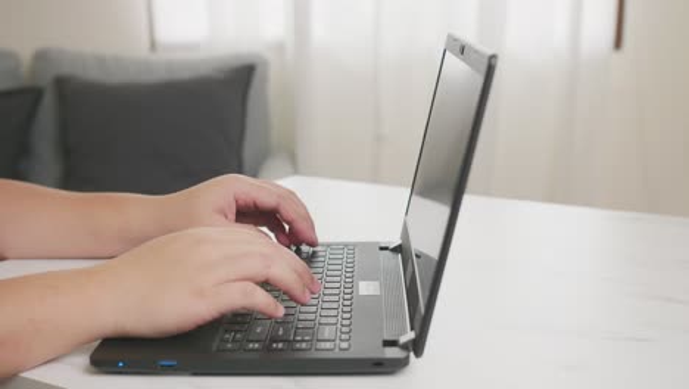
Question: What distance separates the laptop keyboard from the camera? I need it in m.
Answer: 0.910 meters

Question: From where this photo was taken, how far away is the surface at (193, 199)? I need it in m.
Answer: 1.070 meters

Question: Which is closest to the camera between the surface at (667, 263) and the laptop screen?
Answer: the laptop screen

